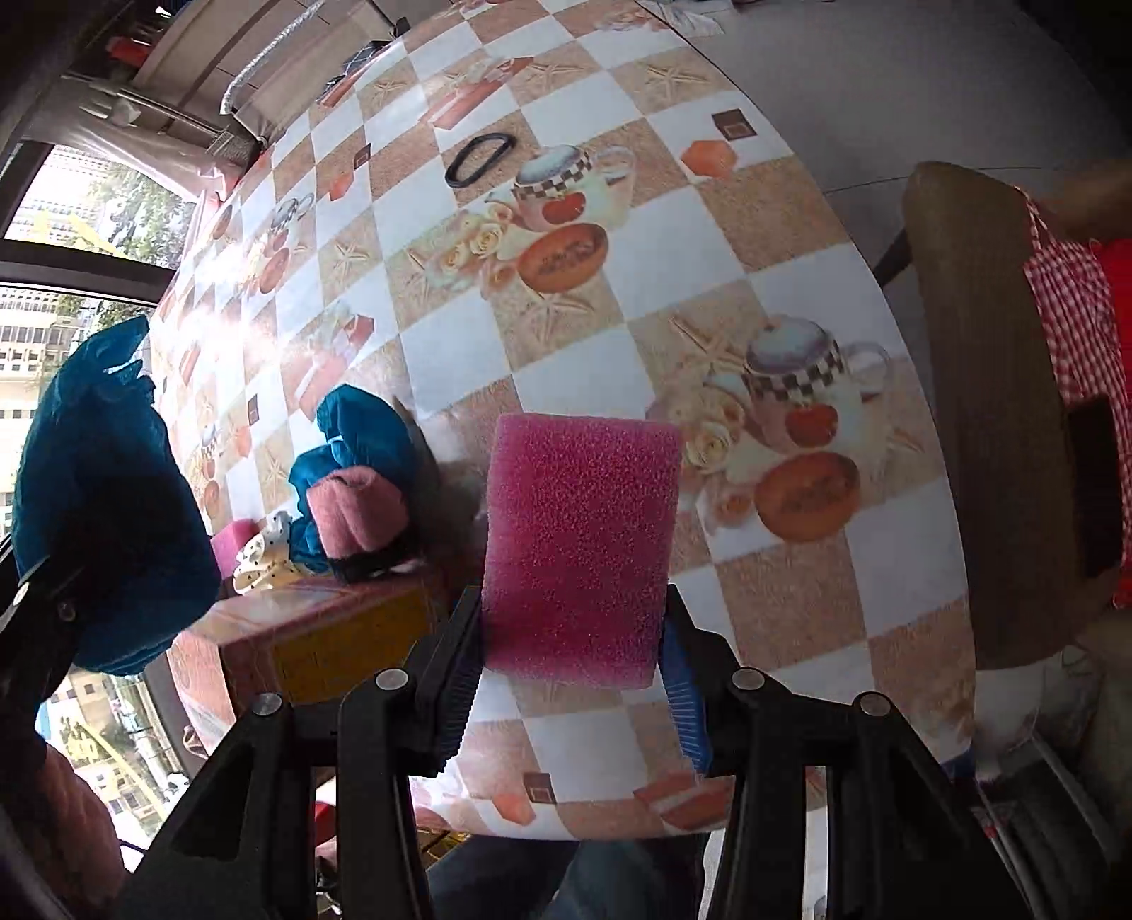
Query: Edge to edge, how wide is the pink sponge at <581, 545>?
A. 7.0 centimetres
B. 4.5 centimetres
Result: B.
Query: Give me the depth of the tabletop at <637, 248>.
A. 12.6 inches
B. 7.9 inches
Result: B.
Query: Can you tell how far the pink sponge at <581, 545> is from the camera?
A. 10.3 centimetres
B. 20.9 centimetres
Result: A.
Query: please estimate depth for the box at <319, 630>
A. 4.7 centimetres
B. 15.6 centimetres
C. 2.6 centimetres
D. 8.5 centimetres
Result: B.
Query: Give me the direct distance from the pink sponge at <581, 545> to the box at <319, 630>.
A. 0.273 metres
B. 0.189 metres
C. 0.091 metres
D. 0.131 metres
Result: D.
